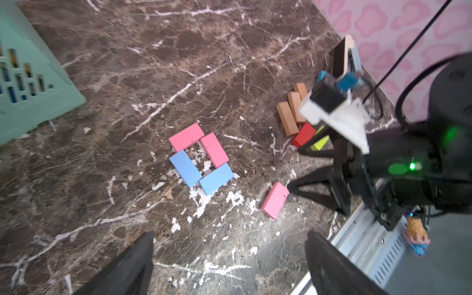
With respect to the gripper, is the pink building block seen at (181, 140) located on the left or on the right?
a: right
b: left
b: left

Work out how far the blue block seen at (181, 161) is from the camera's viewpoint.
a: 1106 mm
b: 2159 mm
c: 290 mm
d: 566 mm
c: 290 mm

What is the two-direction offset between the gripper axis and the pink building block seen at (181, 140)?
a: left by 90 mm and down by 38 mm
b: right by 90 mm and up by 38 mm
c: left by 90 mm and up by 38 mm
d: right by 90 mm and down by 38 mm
a: left by 90 mm and down by 38 mm

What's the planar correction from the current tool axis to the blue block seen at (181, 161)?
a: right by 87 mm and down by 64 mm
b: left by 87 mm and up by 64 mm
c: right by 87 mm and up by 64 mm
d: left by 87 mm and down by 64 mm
d: left by 87 mm and down by 64 mm

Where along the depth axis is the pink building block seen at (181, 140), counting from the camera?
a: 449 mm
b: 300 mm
b: 300 mm

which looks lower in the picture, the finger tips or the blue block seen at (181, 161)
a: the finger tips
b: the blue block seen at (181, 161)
a: the finger tips

